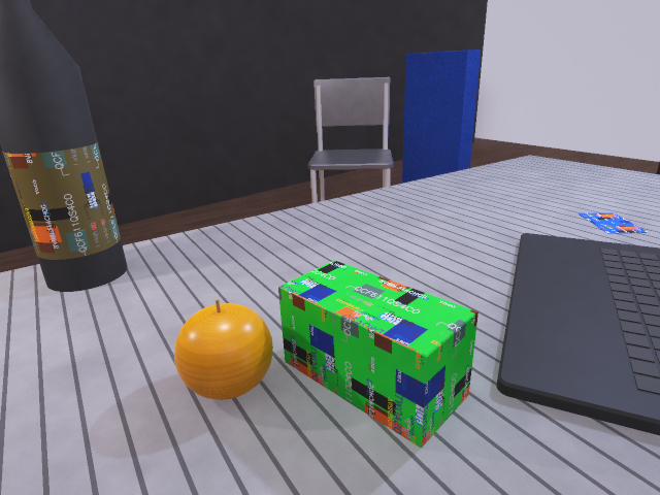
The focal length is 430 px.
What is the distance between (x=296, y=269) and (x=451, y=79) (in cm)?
207.5

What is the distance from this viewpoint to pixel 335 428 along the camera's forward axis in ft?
0.942

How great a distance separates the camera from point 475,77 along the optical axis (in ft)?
7.279

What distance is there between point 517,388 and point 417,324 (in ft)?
0.317

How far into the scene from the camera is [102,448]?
0.915 ft

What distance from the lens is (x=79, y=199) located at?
45.6cm

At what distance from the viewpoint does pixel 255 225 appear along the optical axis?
66.8cm

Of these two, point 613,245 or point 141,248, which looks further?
point 141,248

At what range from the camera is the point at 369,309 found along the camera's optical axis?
11.40 inches

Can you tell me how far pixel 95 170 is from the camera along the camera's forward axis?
0.467m

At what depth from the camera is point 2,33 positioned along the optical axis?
15.58 inches

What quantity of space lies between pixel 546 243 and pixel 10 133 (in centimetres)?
59.9

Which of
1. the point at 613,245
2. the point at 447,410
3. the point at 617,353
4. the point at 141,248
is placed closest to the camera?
the point at 447,410

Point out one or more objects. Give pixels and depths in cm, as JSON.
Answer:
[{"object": "card", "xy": [612, 223], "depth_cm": 62.0}, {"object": "box", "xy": [380, 345], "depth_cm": 26.6}]

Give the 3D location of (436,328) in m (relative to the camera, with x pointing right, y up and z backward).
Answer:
(0.066, -0.050, -0.267)

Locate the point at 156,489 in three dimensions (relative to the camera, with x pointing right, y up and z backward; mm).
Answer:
(-101, -141, -250)

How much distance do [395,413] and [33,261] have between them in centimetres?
262.0

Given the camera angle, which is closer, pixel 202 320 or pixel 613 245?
pixel 202 320
